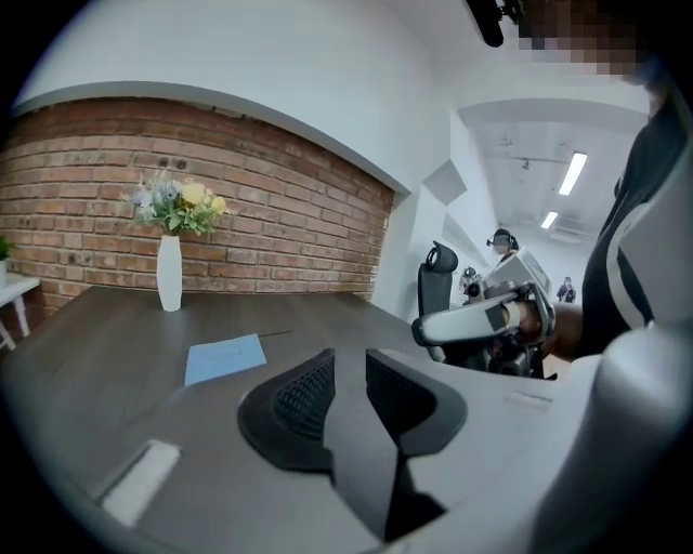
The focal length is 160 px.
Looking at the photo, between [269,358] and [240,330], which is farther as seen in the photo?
[240,330]

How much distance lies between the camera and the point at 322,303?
66.7cm

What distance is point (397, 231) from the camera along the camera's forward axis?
93.6 cm

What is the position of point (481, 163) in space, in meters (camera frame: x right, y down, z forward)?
(1.935, -1.626, 1.730)

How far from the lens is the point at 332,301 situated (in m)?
0.723

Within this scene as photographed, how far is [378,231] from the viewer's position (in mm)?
958

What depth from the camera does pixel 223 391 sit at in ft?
0.625

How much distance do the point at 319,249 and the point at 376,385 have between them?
0.706 m

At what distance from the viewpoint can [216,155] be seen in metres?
0.390

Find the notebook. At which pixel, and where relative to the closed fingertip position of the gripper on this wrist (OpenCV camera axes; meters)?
[224, 358], offset (-0.250, 0.111, 0.140)

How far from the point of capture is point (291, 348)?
1.157 feet

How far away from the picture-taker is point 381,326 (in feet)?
1.870

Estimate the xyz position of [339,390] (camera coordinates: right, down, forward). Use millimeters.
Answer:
(-19, 216, 266)

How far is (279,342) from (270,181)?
0.566m

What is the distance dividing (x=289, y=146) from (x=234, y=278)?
1.856 ft

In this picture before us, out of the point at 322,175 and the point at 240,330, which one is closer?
the point at 240,330

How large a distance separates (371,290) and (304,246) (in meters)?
0.547

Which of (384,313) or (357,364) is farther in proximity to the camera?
(384,313)
